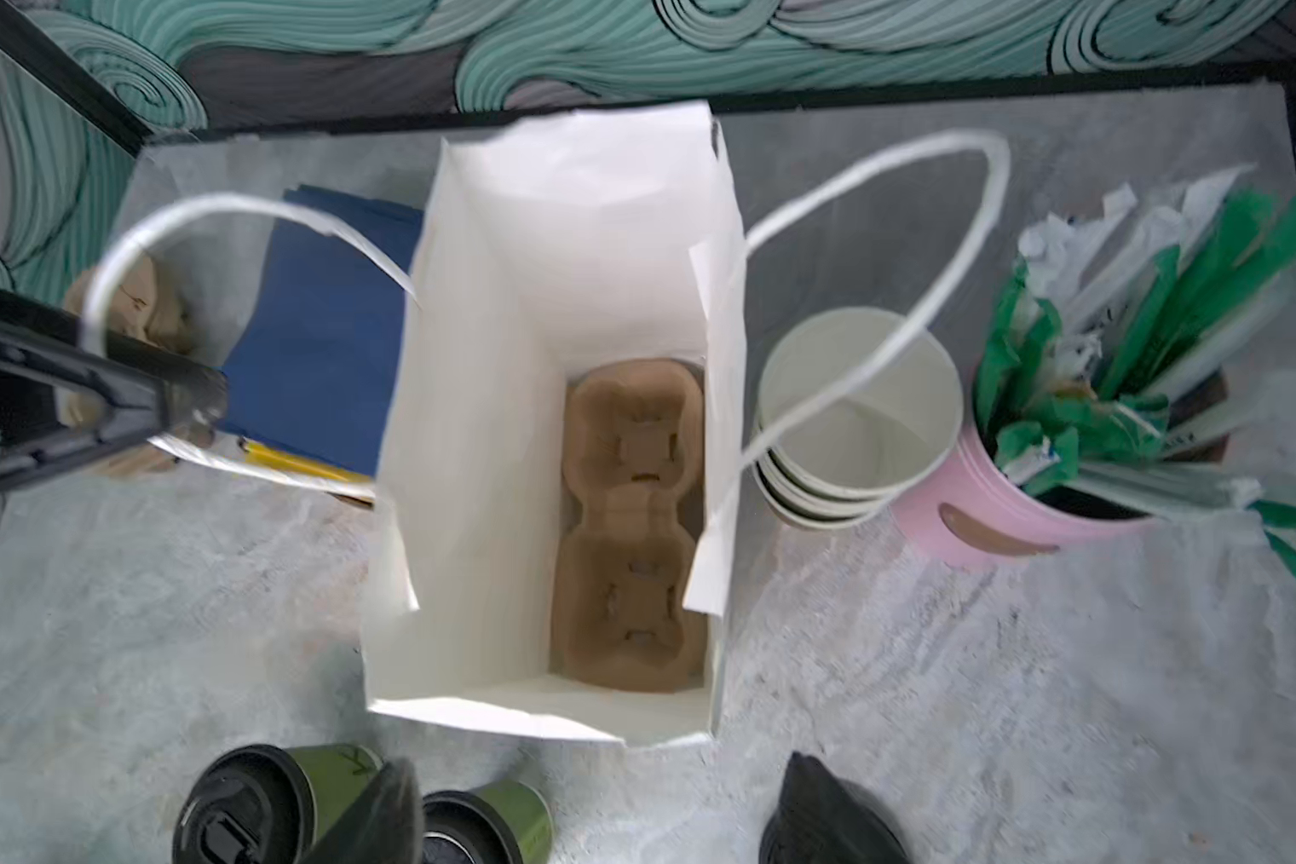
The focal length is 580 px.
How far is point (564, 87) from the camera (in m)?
0.59
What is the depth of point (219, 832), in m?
0.07
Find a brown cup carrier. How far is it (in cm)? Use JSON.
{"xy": [626, 641], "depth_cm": 41.5}
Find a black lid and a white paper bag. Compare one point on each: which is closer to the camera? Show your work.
Black lid: pixel (245, 818), depth ≈ 7.5 cm
White paper bag: pixel (581, 246), depth ≈ 29.4 cm
Depths: 7.5 < 29.4
Closer: black lid
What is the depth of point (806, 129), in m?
0.51
